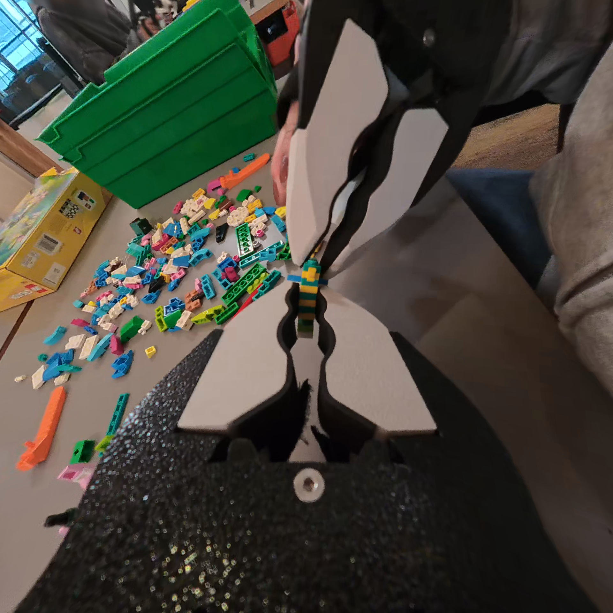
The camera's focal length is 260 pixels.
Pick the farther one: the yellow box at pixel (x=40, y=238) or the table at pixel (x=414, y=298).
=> yellow box
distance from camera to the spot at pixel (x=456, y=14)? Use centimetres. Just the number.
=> 10.5
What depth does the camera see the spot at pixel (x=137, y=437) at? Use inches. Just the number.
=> 2.4
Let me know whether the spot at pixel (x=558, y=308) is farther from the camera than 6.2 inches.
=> No
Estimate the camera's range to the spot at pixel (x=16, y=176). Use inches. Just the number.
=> 139.2
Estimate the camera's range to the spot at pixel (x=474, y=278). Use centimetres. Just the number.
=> 16.1
